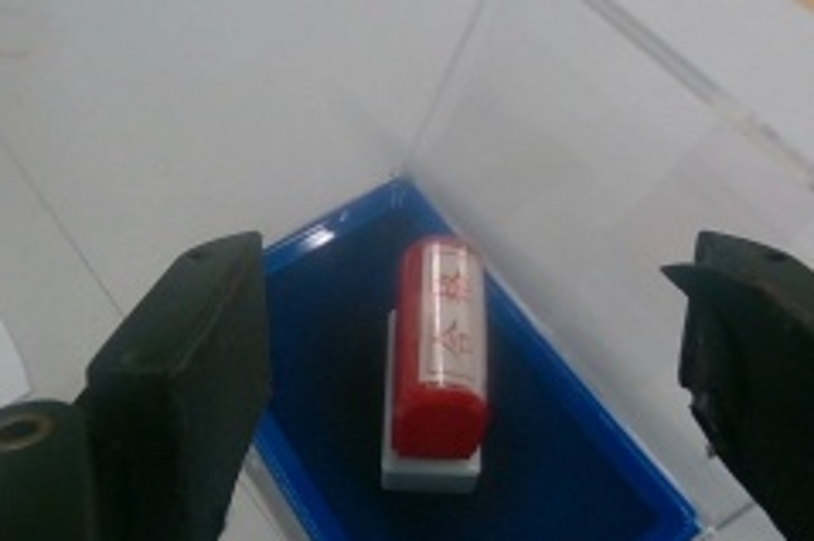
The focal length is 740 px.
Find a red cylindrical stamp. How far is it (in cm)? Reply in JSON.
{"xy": [441, 403], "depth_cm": 14.5}
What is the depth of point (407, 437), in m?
0.16
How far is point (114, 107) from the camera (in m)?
0.27
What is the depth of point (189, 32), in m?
0.29
